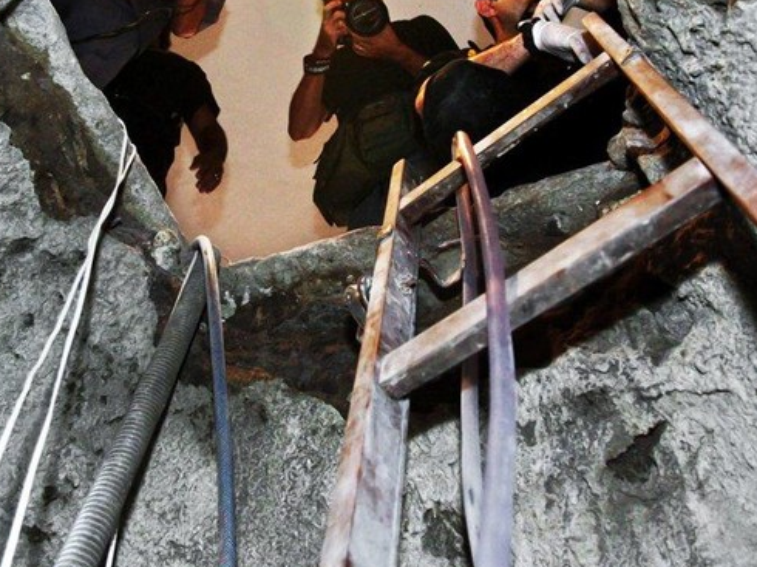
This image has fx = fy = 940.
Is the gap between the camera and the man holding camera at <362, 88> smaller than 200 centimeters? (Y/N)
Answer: N.
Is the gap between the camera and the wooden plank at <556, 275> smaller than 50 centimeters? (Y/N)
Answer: N.
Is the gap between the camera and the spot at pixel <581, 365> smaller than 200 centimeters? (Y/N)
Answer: Y.
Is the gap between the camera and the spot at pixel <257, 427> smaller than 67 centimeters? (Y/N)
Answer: N.
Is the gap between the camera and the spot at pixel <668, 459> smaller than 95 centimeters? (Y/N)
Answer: N.
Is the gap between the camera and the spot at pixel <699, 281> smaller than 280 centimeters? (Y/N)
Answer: Y.
